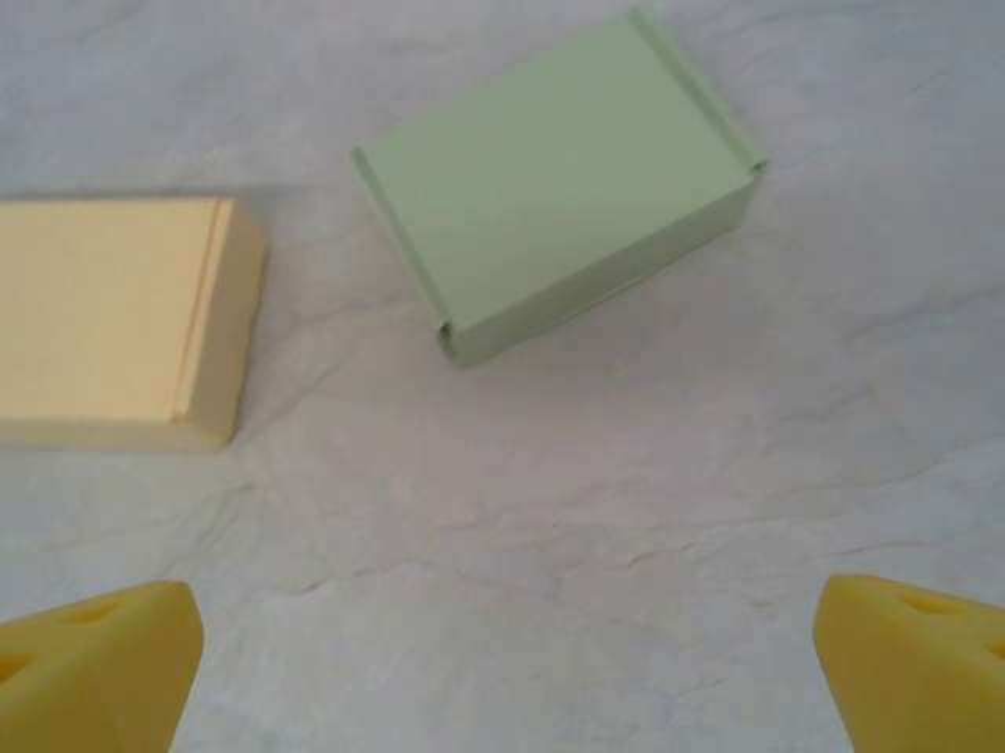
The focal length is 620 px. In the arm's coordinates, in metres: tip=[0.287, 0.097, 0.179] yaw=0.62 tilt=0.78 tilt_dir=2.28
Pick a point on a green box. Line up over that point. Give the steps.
Green box: pixel (536, 195)
Spot straight below the gripper: (538, 590)
Offset right in the image ≈ 0.005 m
Offset up in the image ≈ 0.156 m
Image right, in the arm's axes = (cos(yaw), sin(yaw)) = (cos(0.62), sin(0.62)) = (0.814, 0.581)
Image up, in the arm's axes = (-sin(yaw), cos(yaw)) = (-0.581, 0.814)
Move = offset right * image right + offset up * image up = 0.005 * (0.814, 0.581) + 0.156 * (-0.581, 0.814) = (-0.087, 0.130) m
New position = tip + move = (0.287, 0.097) + (-0.087, 0.130) = (0.200, 0.227) m
Length of the move = sqrt((-0.087)^2 + 0.130^2) = 0.156 m
Already lined up (within 0.02 m)? 0.156 >= 0.02, so no
